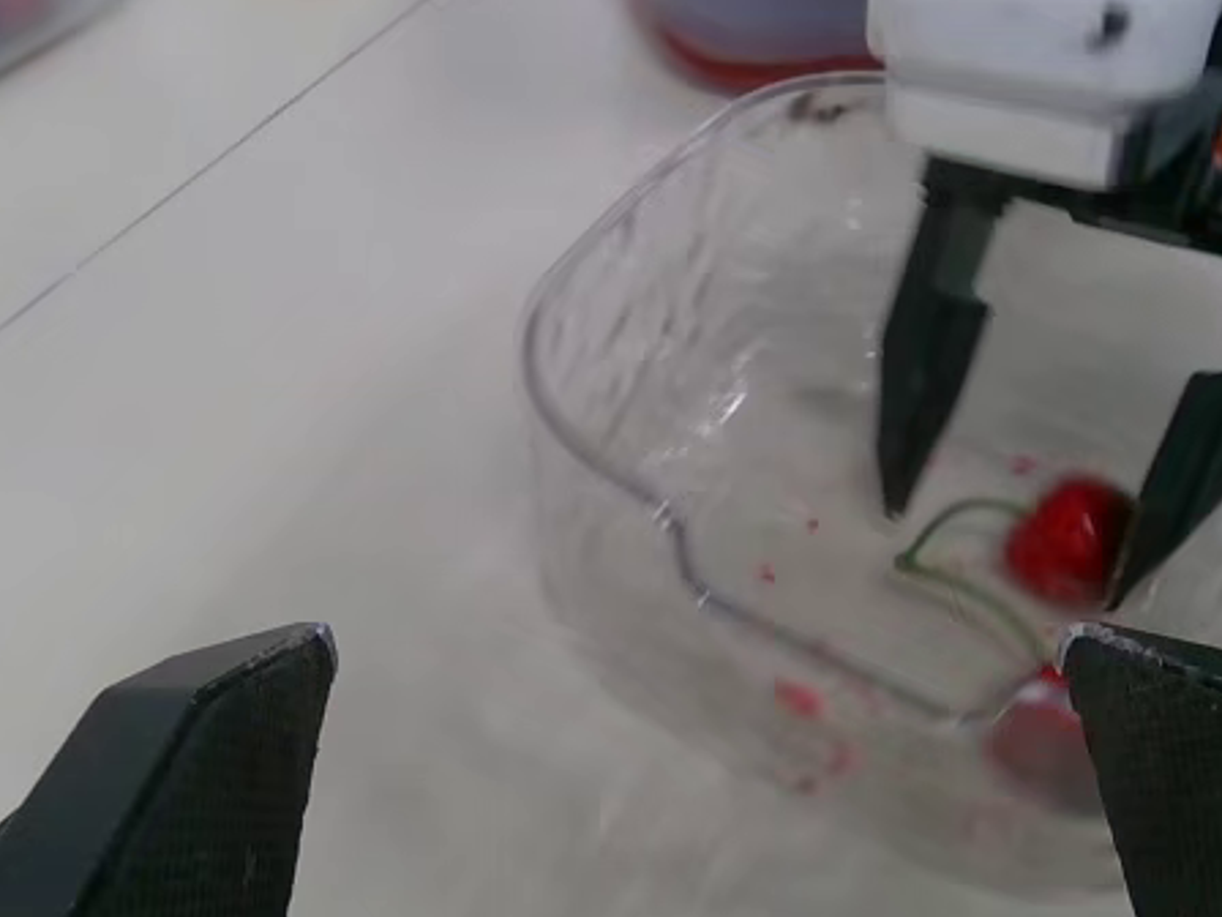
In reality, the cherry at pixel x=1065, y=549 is 22 mm wide.
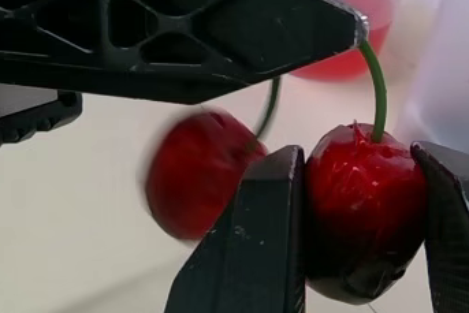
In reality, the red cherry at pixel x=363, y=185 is 18 mm wide.
